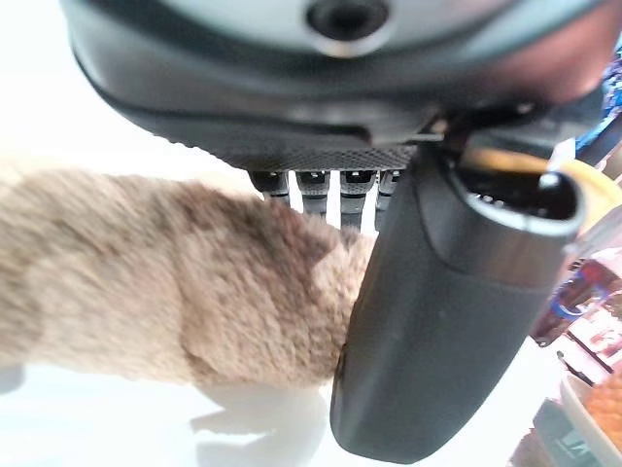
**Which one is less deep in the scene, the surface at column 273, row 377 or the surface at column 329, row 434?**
surface at column 273, row 377

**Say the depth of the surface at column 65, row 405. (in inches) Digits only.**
3.4

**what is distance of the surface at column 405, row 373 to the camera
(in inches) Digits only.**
2.9

